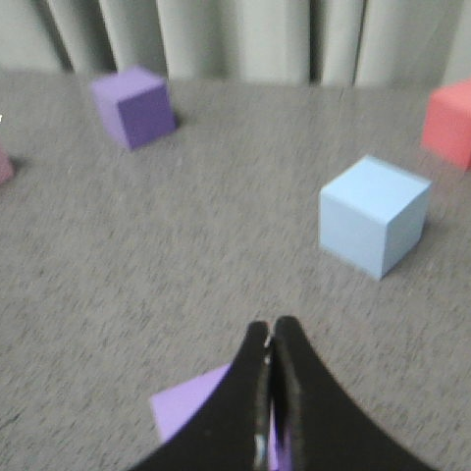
### how wide would u say the purple block at (132, 102) is
(in centimetres) Just the number.
7.9

### What depth does the camera see the purple block at (132, 102) at (centimetres)? Just the number.
49.8

